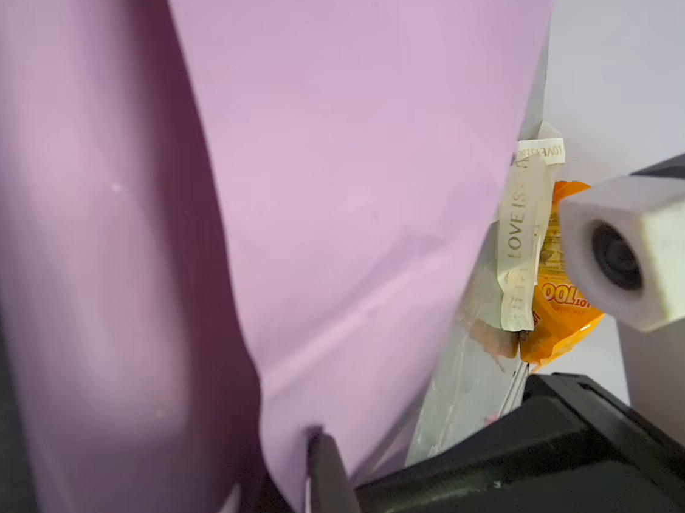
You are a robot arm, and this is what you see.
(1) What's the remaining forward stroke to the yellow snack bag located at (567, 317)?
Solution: 10.3 in ahead.
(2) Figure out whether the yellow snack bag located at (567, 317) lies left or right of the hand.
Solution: Right, that's it.
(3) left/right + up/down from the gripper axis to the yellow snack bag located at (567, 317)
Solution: Shift 10.7 in right and 6.6 in down.
